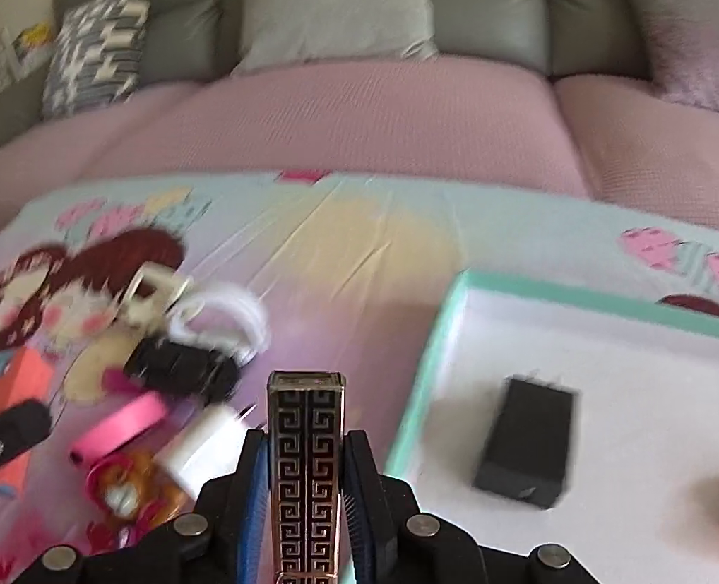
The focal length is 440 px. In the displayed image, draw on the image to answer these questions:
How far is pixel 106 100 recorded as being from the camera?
2.972 ft

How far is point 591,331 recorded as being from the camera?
236 mm

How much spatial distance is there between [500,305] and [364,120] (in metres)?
0.363

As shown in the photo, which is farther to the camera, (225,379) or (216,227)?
(216,227)

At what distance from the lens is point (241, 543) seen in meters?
0.068

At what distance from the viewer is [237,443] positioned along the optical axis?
0.192 metres

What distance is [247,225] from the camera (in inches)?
14.33

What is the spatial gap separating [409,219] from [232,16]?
0.929 metres

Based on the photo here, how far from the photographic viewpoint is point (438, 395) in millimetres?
224

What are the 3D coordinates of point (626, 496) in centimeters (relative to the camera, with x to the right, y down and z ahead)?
(13.5, 9.4, 16.6)

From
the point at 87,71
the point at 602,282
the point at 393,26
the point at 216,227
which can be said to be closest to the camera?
the point at 602,282

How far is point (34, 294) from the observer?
33.1 centimetres

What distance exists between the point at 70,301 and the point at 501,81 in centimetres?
69.7

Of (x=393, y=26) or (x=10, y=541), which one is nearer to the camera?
(x=10, y=541)

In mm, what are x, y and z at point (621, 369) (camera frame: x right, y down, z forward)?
(154, 41, 218)

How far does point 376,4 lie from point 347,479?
83.8cm

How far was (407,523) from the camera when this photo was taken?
76 mm

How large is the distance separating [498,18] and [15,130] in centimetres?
143.8

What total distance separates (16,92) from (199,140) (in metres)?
1.179

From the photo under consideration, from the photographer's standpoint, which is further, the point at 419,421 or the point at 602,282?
the point at 602,282

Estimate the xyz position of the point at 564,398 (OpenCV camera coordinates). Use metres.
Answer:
(0.098, 0.047, 0.184)

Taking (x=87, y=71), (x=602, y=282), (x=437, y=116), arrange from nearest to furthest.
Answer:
(x=602, y=282), (x=437, y=116), (x=87, y=71)

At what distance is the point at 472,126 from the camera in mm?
491
